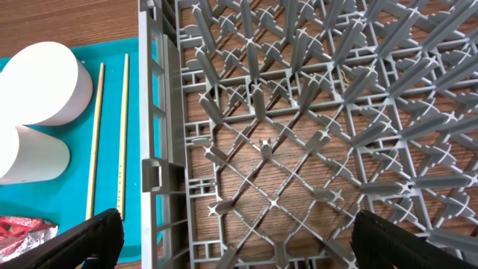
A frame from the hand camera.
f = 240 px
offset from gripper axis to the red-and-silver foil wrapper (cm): left 27.2 / down 17.2
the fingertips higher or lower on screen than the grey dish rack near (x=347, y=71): lower
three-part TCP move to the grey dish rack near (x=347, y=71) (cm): right 13.7 / up 1.6 / forward 23.7
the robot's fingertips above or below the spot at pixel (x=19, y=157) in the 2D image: below
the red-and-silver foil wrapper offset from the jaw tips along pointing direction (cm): 15.4
